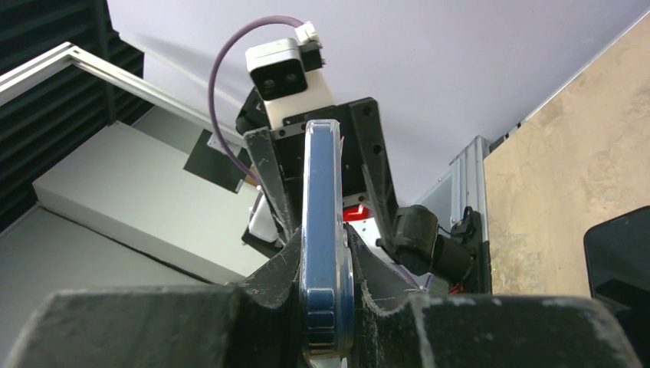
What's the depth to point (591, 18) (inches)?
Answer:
Its depth is about 19.1 inches.
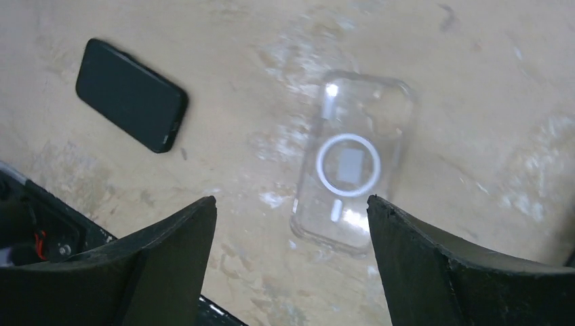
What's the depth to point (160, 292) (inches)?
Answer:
Its depth is about 3.4 inches.
